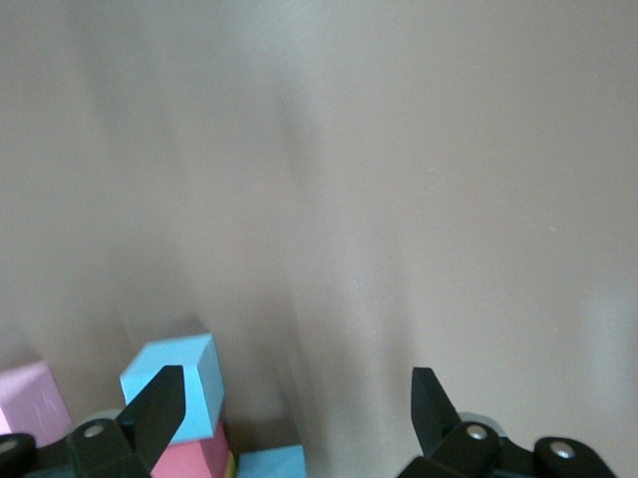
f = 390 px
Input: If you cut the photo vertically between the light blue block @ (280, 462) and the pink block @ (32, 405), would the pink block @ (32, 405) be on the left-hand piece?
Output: yes
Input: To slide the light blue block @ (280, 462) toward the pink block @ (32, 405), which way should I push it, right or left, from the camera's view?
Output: left
